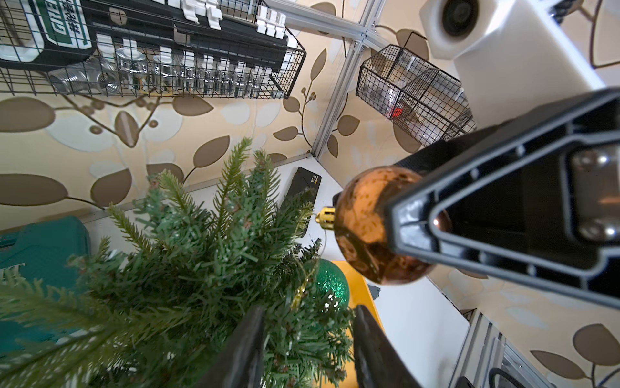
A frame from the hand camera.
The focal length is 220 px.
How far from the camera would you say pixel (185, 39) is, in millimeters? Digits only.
256

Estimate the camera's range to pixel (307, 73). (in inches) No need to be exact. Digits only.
24

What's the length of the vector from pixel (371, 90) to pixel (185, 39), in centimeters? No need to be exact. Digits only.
40

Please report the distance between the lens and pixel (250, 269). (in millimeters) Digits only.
140

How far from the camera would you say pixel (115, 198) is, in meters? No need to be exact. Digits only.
0.49

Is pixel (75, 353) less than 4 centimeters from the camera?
No

